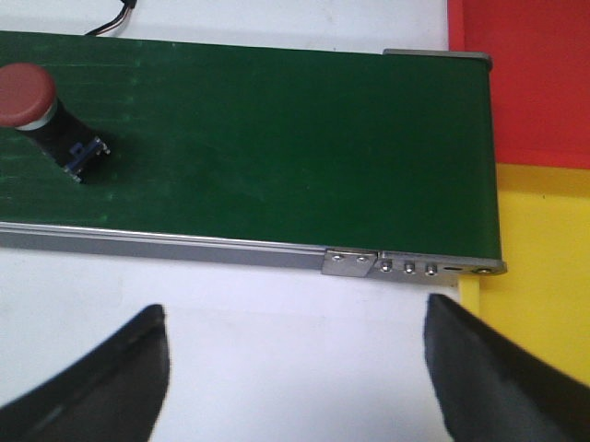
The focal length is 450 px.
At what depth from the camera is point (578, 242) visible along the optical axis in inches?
13.91

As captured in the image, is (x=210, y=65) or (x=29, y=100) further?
(x=210, y=65)

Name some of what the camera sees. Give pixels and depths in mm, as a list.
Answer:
- yellow tray (544, 267): 348 mm
- red tray (526, 75): 406 mm

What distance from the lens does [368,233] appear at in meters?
0.29

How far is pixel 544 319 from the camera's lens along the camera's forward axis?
0.34 metres

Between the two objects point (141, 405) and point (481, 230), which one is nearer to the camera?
point (141, 405)

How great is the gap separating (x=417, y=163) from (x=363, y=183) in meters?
0.04

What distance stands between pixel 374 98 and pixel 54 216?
0.23 metres

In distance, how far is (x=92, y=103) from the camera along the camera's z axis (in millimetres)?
320

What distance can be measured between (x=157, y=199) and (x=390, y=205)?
0.499 feet

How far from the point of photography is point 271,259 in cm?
32.0

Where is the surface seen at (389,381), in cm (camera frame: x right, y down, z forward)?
(6.9, 12.1, 32.3)

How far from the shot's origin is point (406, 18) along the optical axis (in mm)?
430

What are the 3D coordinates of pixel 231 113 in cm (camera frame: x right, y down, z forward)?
(-4.2, -6.8, 31.7)

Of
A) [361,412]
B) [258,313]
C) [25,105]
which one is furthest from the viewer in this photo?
[258,313]

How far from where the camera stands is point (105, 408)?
0.08 metres

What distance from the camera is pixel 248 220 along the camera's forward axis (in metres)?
0.29

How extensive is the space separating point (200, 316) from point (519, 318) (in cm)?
23.5
